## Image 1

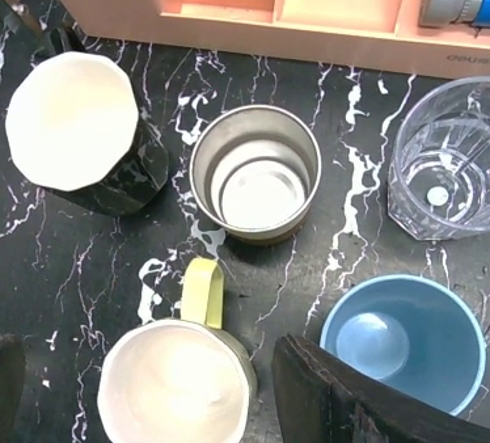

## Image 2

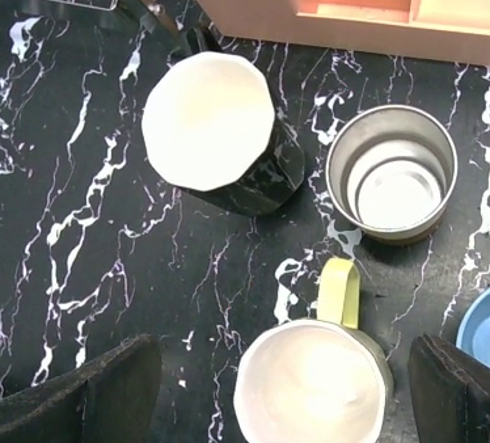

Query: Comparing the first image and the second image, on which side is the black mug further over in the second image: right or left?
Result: right
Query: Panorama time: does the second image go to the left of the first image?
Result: yes
